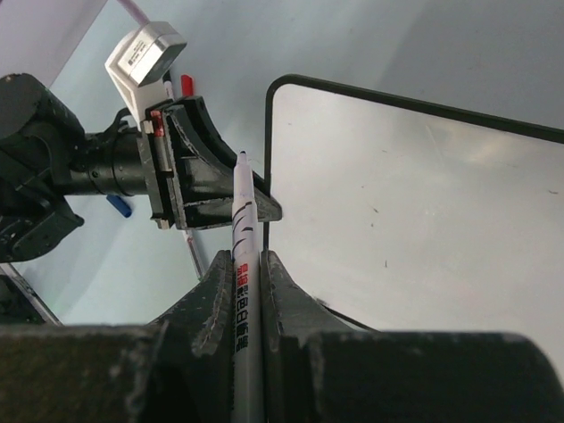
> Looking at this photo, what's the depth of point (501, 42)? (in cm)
39
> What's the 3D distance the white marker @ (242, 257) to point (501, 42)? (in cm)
40
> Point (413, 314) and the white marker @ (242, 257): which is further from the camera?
point (413, 314)
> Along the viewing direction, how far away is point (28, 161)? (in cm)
27
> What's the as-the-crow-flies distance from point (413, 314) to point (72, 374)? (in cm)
32
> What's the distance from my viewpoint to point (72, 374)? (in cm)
3
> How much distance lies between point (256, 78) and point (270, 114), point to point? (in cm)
21
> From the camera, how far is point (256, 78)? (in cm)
47
